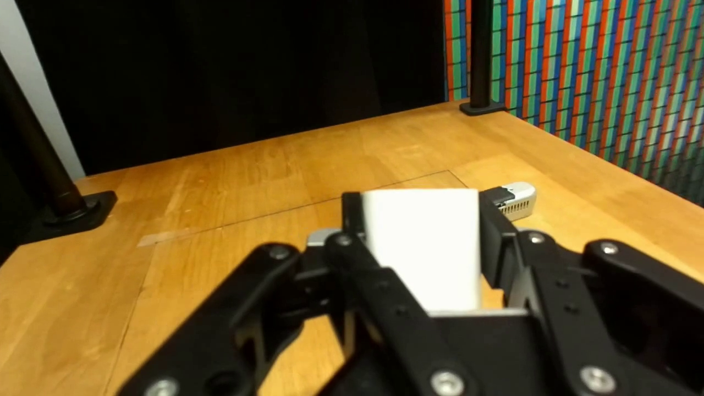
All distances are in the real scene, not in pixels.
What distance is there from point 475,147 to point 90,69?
513 mm

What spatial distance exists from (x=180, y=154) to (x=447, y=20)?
528 millimetres

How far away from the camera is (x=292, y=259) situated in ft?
0.37

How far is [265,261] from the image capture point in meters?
0.11

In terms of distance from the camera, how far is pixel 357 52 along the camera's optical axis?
616 millimetres

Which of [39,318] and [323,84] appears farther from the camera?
[323,84]

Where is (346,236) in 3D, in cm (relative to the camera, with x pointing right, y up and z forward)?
(-0.2, -1.1, 12.5)

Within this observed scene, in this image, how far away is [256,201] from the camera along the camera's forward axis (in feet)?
1.49

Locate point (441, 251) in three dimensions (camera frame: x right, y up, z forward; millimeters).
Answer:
(30, -18, 139)

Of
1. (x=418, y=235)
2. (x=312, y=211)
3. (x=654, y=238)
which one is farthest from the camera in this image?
(x=312, y=211)

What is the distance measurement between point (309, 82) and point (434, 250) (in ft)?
1.72

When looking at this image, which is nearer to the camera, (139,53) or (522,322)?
(522,322)

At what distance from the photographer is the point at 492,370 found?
7.8 centimetres

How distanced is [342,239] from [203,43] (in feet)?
1.73

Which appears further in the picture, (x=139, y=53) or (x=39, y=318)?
(x=139, y=53)

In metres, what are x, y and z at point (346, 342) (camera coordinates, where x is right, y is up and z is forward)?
(-0.002, -0.038, 0.107)

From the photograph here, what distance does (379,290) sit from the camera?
9.3cm

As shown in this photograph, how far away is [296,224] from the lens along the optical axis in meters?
0.40

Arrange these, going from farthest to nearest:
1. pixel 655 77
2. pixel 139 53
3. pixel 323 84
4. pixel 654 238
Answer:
pixel 655 77 > pixel 323 84 > pixel 139 53 > pixel 654 238

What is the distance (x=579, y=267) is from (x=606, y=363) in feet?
0.17

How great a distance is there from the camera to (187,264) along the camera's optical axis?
0.36 meters

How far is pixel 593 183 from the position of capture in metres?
0.39

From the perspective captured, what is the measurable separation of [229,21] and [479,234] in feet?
1.71
